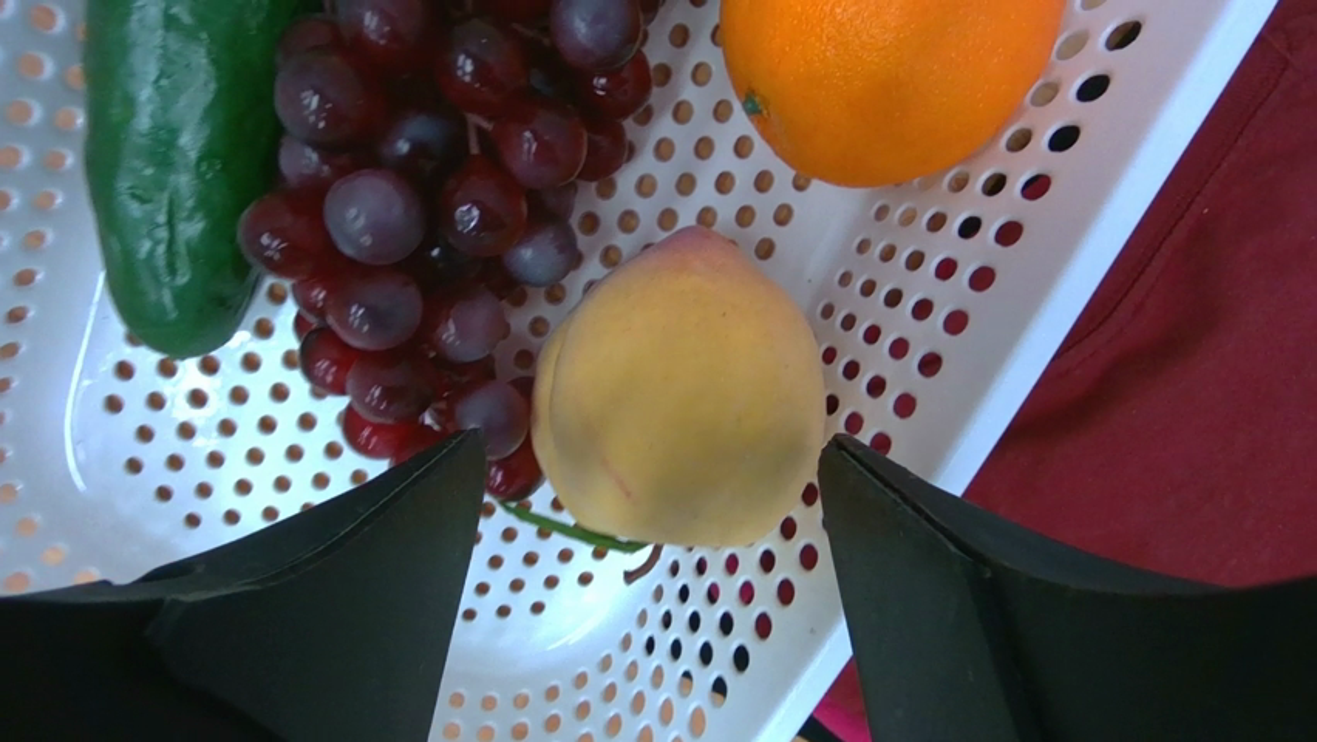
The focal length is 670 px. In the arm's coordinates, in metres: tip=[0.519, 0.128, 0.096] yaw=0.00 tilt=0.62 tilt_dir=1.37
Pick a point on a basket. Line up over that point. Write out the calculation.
Basket: at (166, 452)
Where the gripper would land: (647, 445)
Offset right in the image ≈ -0.144 m
Offset up in the image ≈ -0.024 m
Image right, in the arm's axes = (cos(yaw), sin(yaw)) = (cos(0.00), sin(0.00)) = (1.000, 0.000)
Image up, in the arm's axes = (-sin(yaw), cos(yaw)) = (0.000, 1.000)
Move = offset right × image right + offset up × image up = -0.144 × (1.000, 0.000) + (-0.024) × (0.000, 1.000) = (-0.144, -0.024) m
Goal = tip + move = (0.519, 0.128) + (-0.144, -0.024) = (0.375, 0.104) m
Distance to move = √((-0.144)² + (-0.024)²) = 0.146 m
Lined up already (within 0.02 m)? 0.146 ≥ 0.02, so no
